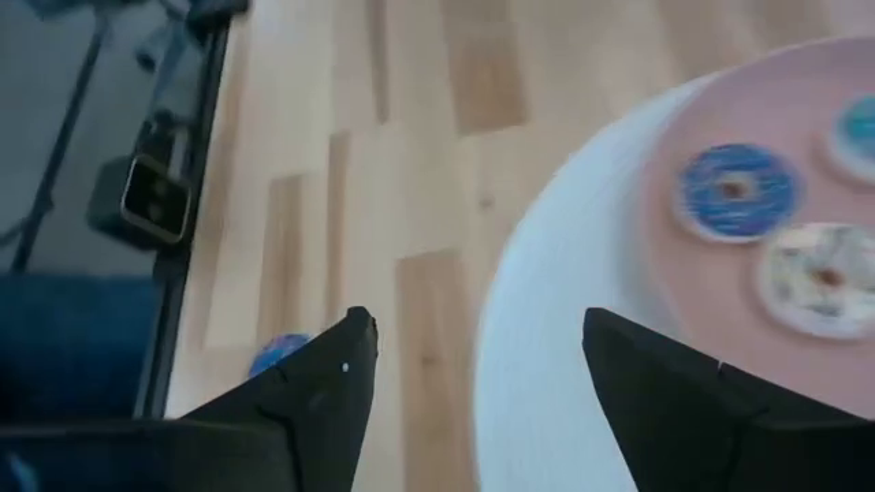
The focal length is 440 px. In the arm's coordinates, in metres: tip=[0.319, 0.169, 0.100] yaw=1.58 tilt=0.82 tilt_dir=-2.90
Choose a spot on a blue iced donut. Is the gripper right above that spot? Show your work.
Blue iced donut: at (740, 186)
Where the gripper would land: (512, 386)
Offset right in the picture ≈ 0.112 m
Offset up in the picture ≈ 0.082 m
Picture right, in the arm's axes = (cos(yaw), sin(yaw)) = (cos(1.58), sin(1.58)) = (-0.009, 1.000)
Picture up, in the arm's axes = (-sin(yaw), cos(yaw)) = (-1.000, -0.009)
Move = offset right * picture right + offset up * picture up = 0.112 * (-0.009, 1.000) + 0.082 * (-1.000, -0.009) = (-0.083, 0.111) m
New position = tip + move = (0.319, 0.169) + (-0.083, 0.111) = (0.236, 0.280) m
Length of the move = sqrt((-0.083)^2 + 0.111^2) = 0.139 m
Lined up (within 0.02 m)? 0.139 >= 0.02, so no
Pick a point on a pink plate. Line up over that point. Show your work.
Pink plate: at (770, 104)
Where the gripper would land: (512, 386)
Offset right in the picture ≈ 0.139 m
Offset up in the picture ≈ 0.130 m
Picture right, in the arm's axes = (cos(yaw), sin(yaw)) = (cos(1.58), sin(1.58)) = (-0.009, 1.000)
Picture up, in the arm's axes = (-sin(yaw), cos(yaw)) = (-1.000, -0.009)
Move = offset right * picture right + offset up * picture up = 0.139 * (-0.009, 1.000) + 0.130 * (-1.000, -0.009) = (-0.131, 0.138) m
New position = tip + move = (0.319, 0.169) + (-0.131, 0.138) = (0.188, 0.307) m
Length of the move = sqrt((-0.131)^2 + 0.138^2) = 0.190 m
Already lined up (within 0.02 m)? 0.190 >= 0.02, so no
